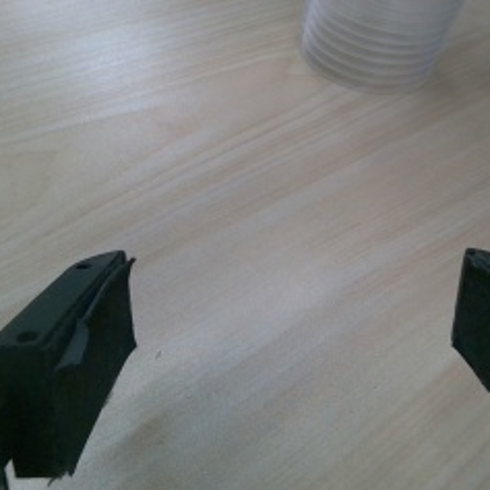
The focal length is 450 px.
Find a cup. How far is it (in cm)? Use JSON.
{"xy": [373, 40], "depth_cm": 19.7}
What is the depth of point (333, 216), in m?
0.172
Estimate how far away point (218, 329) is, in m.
0.142
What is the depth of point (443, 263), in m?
0.165
